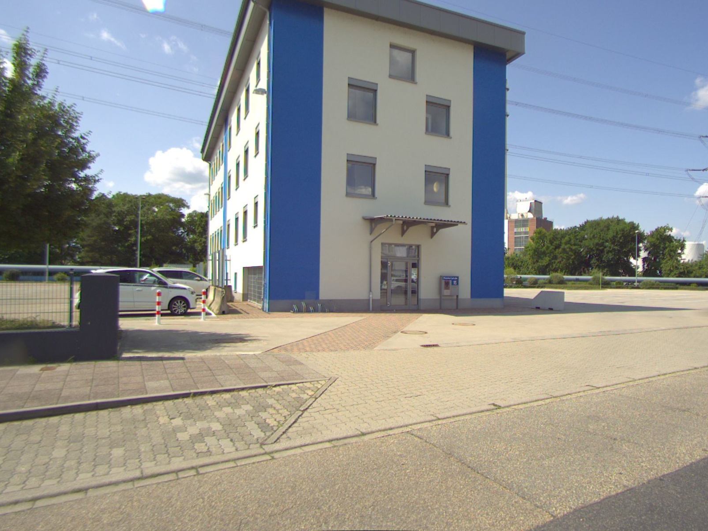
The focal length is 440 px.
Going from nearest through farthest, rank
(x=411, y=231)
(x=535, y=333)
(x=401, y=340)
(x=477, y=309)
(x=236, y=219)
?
(x=401, y=340), (x=535, y=333), (x=477, y=309), (x=411, y=231), (x=236, y=219)

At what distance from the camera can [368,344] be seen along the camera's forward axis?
9129 millimetres

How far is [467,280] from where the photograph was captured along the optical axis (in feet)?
66.3

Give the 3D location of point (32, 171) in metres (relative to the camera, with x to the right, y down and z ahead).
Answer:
(-5.57, -1.57, 7.79)

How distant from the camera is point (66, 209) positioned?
28.8 ft

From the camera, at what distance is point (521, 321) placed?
43.9 feet

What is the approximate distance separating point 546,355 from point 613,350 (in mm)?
1737

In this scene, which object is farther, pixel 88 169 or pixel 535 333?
pixel 535 333

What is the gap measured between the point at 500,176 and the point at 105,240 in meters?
80.4

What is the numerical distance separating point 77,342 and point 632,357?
9.70m

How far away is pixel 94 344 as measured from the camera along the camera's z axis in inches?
273

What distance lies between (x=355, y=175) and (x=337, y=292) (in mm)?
5649

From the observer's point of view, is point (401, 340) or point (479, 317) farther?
point (479, 317)

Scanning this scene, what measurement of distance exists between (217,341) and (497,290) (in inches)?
619

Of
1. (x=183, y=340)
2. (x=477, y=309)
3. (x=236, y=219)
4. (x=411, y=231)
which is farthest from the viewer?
(x=236, y=219)

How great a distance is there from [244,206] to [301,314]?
848cm

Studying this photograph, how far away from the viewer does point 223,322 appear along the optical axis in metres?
11.9

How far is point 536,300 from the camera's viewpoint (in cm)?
2037

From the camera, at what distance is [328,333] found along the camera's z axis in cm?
1023

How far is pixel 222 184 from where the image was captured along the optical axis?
30049mm

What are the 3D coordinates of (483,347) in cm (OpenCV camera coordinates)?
(271, 163, 897)

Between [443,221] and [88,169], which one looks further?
[443,221]

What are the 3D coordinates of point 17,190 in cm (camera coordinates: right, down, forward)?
(-604, -130, 809)
